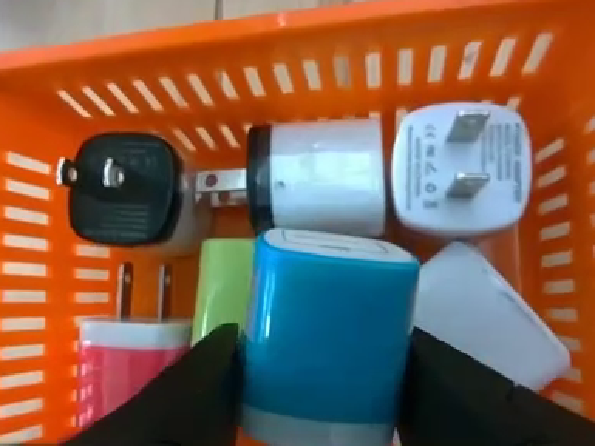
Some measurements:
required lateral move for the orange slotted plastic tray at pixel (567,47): Right
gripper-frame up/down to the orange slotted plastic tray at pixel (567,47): Up: 6.0 cm
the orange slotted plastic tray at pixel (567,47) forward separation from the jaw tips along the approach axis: 1.2 cm
